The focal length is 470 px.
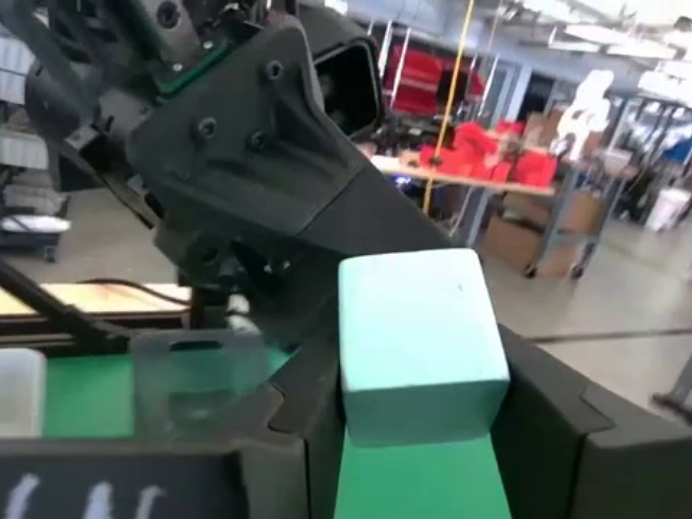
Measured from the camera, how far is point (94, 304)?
654mm

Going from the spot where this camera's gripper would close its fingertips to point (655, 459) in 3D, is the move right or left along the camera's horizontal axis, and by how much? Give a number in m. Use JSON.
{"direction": "right", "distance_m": 0.018}

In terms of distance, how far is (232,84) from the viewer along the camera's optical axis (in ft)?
0.39

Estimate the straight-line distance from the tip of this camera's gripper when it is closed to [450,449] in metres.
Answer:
0.50

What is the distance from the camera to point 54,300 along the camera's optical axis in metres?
0.52

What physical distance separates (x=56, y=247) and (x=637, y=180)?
5792mm

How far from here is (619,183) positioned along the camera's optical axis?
366.9 centimetres

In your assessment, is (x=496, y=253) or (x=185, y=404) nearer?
(x=185, y=404)

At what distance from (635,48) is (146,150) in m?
6.19

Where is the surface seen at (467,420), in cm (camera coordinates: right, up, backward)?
(2.4, -3.1, -9.0)

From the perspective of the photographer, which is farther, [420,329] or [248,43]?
[248,43]

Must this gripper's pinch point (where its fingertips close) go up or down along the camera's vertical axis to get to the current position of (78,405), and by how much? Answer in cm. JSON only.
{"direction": "down", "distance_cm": 13.5}

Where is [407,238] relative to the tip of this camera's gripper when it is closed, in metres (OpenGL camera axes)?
(0.001, 0.025, -0.009)

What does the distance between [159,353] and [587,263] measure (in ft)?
13.91

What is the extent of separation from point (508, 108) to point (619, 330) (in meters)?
2.90

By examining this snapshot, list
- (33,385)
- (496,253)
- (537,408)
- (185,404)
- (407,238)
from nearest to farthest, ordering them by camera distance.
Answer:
1. (537,408)
2. (407,238)
3. (33,385)
4. (185,404)
5. (496,253)

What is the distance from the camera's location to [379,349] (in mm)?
85

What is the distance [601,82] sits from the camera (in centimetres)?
327.8

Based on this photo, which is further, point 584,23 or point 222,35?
point 584,23

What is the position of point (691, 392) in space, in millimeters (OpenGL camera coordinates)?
(1922, -742, -2495)

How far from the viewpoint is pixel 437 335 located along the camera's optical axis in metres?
0.09

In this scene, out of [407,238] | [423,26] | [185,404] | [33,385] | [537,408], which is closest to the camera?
[537,408]

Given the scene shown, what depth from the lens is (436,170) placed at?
2764 mm

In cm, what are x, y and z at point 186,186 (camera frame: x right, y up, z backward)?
(-4.0, 1.8, -12.0)

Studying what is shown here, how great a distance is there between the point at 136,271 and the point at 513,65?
4.38m

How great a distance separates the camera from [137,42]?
0.12 metres

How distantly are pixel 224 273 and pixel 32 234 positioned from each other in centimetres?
260.3
